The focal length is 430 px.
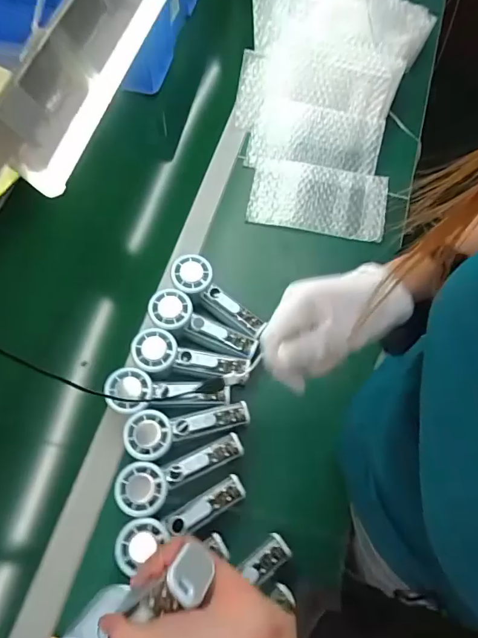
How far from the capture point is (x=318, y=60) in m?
0.717

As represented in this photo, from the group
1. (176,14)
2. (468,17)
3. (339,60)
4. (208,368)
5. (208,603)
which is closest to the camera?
(208,603)

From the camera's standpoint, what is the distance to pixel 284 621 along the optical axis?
0.913ft

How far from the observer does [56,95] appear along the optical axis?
0.276 meters

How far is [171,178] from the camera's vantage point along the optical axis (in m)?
1.440

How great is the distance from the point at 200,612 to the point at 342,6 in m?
0.870

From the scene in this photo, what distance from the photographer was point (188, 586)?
0.963ft

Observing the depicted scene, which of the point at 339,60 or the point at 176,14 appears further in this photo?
the point at 176,14

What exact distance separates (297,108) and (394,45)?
0.186m

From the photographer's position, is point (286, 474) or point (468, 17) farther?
point (468, 17)

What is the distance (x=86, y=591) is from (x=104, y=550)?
0.046 m

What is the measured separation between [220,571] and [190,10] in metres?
1.010

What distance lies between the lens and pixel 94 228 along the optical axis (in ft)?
4.909

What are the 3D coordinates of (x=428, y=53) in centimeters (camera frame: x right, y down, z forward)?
(35.8, -50.3, 82.6)

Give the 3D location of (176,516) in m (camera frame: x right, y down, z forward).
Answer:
(-0.071, 0.225, 0.492)

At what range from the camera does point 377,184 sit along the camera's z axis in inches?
28.22

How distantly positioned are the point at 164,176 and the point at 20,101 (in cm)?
121.8

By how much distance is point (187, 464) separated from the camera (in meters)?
0.516

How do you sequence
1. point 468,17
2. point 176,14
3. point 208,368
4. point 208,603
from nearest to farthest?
point 208,603 < point 208,368 < point 176,14 < point 468,17

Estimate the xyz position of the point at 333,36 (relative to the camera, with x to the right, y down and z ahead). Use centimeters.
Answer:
(15.6, -46.9, 71.9)

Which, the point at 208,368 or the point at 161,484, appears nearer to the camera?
the point at 161,484

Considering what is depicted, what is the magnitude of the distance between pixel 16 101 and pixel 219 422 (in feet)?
1.312

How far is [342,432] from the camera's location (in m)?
0.598
